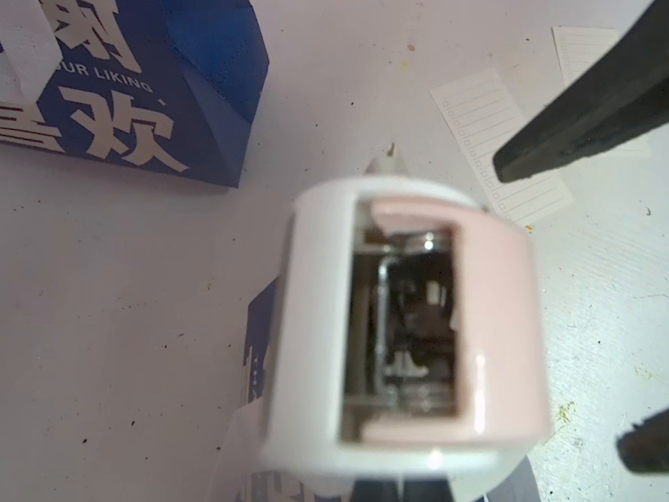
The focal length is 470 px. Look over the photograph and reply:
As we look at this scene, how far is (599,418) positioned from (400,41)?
0.332m

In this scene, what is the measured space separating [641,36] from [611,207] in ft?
1.135

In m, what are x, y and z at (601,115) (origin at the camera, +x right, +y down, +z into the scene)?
(0.057, -0.027, 0.092)

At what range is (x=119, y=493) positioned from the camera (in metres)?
0.328

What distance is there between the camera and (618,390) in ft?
1.117

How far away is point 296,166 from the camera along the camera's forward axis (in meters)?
0.383

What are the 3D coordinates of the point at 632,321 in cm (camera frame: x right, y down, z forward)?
(23.3, 5.1, 35.3)

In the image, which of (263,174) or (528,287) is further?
(263,174)

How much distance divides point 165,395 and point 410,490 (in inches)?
11.58

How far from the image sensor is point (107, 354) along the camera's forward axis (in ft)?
1.143

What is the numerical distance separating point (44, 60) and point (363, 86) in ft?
0.783

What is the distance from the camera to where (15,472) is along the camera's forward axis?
0.332 meters

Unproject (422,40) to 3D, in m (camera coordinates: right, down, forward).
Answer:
(0.084, -0.187, 0.418)

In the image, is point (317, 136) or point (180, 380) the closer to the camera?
point (180, 380)

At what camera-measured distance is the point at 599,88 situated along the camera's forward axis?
3.43 inches

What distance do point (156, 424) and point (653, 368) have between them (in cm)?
35.3

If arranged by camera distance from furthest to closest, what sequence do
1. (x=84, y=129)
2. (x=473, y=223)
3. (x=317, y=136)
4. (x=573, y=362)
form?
1. (x=317, y=136)
2. (x=573, y=362)
3. (x=84, y=129)
4. (x=473, y=223)

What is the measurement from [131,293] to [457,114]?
28.8 centimetres

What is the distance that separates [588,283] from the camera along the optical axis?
0.360m

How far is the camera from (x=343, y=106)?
0.399 m

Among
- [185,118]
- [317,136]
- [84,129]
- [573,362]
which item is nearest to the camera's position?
[185,118]

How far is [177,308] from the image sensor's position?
0.356 metres

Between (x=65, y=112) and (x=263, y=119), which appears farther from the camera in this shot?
(x=263, y=119)
